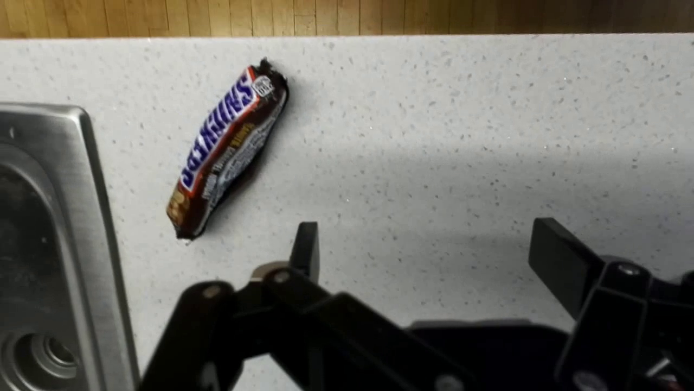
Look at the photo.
Of pixel (219, 129) and pixel (554, 260), the shallower in depth is pixel (554, 260).
The vector from pixel (352, 118) to pixel (554, 260) has a length of 0.153 m.
The distance from the camera to pixel (146, 65) is 0.259 m.
